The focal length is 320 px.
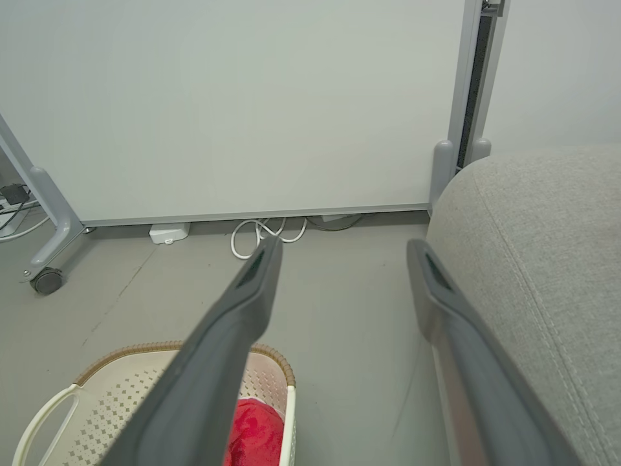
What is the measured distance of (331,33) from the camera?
549mm

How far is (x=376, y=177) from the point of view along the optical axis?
72.2cm

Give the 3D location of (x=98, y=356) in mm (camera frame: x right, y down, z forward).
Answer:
(-407, 237, 639)

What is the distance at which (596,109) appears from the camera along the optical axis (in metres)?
0.558

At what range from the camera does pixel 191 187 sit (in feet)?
2.598

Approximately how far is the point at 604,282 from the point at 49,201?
1.076 meters

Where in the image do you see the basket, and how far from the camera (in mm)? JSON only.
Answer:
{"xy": [110, 395], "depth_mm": 457}

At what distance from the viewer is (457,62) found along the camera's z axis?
0.549 metres

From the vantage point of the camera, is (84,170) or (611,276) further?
(84,170)

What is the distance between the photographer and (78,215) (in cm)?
88.7

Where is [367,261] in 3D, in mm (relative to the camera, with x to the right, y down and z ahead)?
(135, 68, 738)

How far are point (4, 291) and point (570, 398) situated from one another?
3.718 ft

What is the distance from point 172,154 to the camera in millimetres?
737

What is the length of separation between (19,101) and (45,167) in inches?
6.22

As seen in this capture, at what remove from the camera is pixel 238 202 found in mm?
806

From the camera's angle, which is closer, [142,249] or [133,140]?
[133,140]

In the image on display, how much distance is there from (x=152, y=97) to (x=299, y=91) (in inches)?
11.62

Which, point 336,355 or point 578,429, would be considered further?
point 336,355
